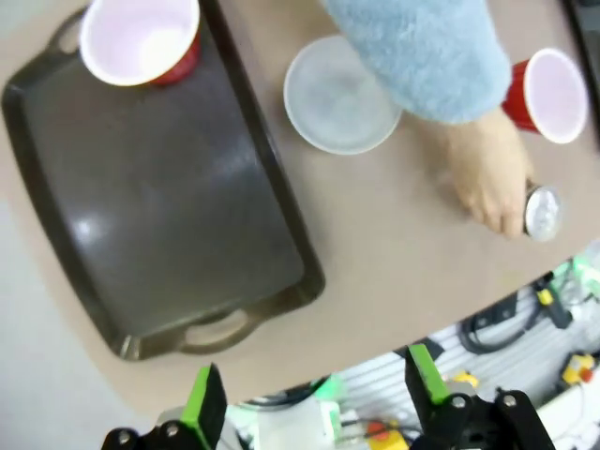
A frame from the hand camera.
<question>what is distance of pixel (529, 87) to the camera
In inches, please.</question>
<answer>Around 9.8 inches</answer>
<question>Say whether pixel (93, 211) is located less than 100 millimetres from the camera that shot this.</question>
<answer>No</answer>
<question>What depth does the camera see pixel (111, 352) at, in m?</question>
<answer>Around 0.395 metres</answer>
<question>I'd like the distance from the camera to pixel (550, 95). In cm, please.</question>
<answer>Around 25.4 centimetres</answer>
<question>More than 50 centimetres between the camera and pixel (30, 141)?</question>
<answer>No</answer>
